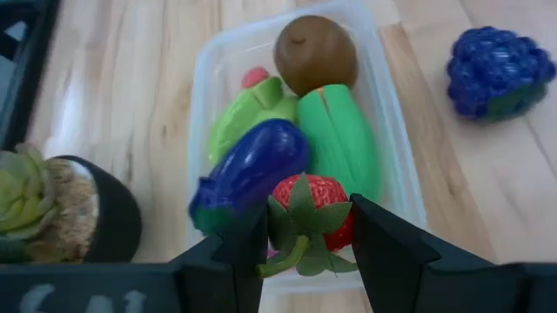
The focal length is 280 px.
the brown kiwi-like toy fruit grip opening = 49 millimeters
